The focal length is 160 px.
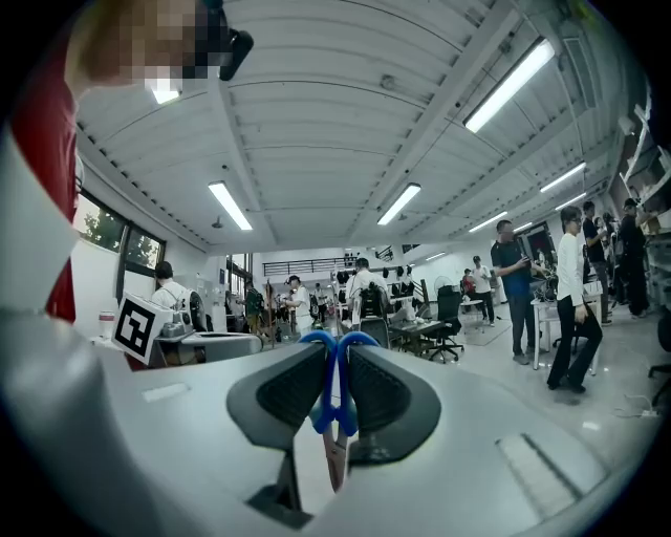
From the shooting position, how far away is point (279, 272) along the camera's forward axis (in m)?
4.442

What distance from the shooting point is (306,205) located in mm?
2628

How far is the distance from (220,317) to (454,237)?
6558mm

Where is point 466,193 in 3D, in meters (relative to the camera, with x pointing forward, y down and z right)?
(2.379, -1.381, 2.470)

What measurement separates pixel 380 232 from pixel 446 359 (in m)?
3.258

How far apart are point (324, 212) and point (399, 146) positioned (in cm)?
176.4

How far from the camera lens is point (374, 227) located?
380.0cm

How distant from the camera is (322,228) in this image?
362.1 cm

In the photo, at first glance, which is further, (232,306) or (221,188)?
(232,306)

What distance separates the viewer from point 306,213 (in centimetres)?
291.3

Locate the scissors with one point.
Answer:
(337,408)

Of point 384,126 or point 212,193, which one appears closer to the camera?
point 384,126

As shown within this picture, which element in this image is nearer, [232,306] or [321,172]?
[321,172]

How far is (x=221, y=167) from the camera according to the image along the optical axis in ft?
4.847

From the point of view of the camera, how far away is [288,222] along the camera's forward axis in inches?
124.38

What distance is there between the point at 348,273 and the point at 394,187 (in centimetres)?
184.8

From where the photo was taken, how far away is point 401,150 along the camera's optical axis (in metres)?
1.597

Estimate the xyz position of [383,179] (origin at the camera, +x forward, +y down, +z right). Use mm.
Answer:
(2115, -1262, 676)
